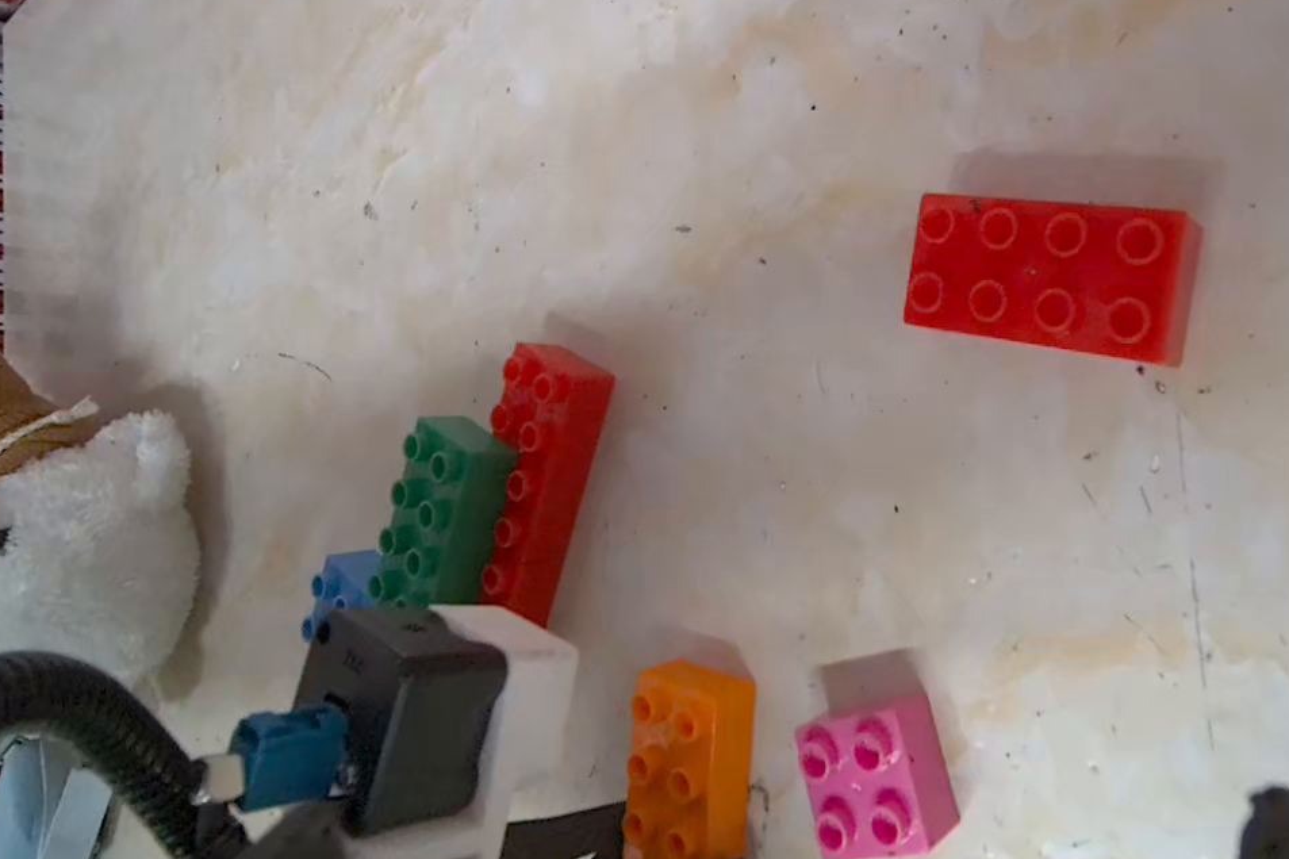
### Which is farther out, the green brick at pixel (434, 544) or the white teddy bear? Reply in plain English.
Between the white teddy bear and the green brick at pixel (434, 544), the one that lies farther from the camera is the white teddy bear.

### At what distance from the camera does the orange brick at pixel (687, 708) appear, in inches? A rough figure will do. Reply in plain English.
The camera sees the orange brick at pixel (687, 708) at a depth of 10 inches.

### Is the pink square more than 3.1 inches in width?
no

